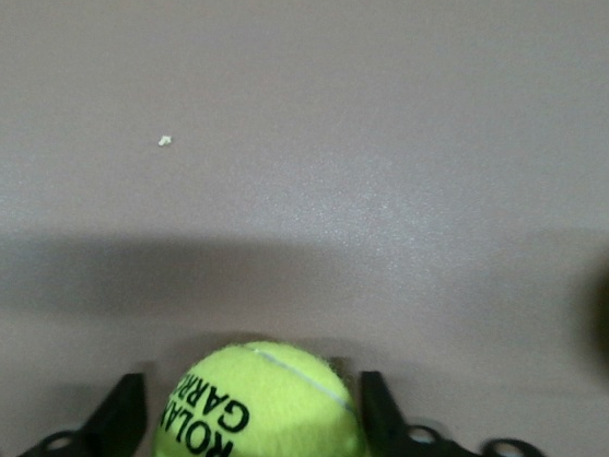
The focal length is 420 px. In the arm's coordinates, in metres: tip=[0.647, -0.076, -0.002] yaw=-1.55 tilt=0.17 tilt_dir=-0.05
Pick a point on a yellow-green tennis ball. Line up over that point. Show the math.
Yellow-green tennis ball: pixel (257, 424)
Going straight down, the gripper lands at: (253, 388)
Offset right in the picture ≈ 0.003 m
Offset up in the picture ≈ 0.008 m, after correcting for the viewing angle (in raw pixels, the point is below the landing spot)
Picture right, in the arm's axes = (cos(yaw), sin(yaw)) = (cos(-1.55), sin(-1.55)) = (0.021, -1.000)
Picture up, in the arm's axes = (-sin(yaw), cos(yaw)) = (1.000, 0.021)
Move = offset right * picture right + offset up * picture up = 0.003 * (0.021, -1.000) + 0.008 * (1.000, 0.021) = (0.008, -0.003) m
Target = tip + move = (0.647, -0.076) + (0.008, -0.003) = (0.655, -0.079) m
Distance to move = sqrt(0.008^2 + (-0.003)^2) = 0.009 m
Already lined up (within 0.02 m)? 0.009 < 0.02, so yes
